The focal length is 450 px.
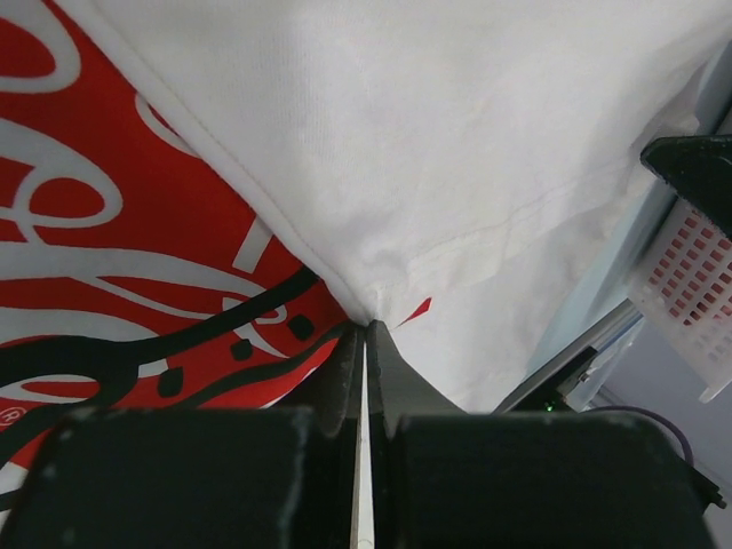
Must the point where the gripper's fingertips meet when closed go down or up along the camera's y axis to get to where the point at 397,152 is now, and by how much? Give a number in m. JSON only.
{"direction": "up", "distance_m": 0.053}

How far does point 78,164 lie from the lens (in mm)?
75

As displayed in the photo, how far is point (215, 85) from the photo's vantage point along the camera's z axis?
0.274 ft

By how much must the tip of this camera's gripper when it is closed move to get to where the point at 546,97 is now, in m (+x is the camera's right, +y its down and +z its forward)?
(0.065, -0.082, 0.009)

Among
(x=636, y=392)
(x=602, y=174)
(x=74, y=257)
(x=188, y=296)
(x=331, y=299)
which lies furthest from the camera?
(x=636, y=392)

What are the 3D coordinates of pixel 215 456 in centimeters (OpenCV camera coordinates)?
(-1.1, 1.3, 3.3)

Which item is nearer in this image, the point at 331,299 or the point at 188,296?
the point at 188,296

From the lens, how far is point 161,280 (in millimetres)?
98

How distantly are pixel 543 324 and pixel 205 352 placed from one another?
9.86 inches

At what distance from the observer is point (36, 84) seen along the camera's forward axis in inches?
2.58

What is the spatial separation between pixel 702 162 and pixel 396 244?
15.8cm

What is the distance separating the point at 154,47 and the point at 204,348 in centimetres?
7.2

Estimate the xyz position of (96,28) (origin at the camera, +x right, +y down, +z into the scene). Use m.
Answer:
(-0.041, -0.038, 0.067)

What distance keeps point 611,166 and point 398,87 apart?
6.05 inches

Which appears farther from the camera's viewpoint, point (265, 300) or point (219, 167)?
point (265, 300)

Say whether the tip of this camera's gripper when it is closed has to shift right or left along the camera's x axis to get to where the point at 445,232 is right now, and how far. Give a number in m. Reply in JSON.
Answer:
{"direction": "right", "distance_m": 0.029}

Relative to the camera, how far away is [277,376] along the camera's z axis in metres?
0.14

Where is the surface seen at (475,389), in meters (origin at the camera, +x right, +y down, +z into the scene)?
(0.068, 0.072, 0.288)

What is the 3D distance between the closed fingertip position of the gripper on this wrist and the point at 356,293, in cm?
1.5

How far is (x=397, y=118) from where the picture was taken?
0.12m

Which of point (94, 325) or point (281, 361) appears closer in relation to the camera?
point (94, 325)

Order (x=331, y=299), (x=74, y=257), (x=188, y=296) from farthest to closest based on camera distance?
(x=331, y=299), (x=188, y=296), (x=74, y=257)

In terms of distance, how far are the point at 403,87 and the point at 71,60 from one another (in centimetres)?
7.5

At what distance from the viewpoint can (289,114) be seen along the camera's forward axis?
0.10 m

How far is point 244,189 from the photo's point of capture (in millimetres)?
98

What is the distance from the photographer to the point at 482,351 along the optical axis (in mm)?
260
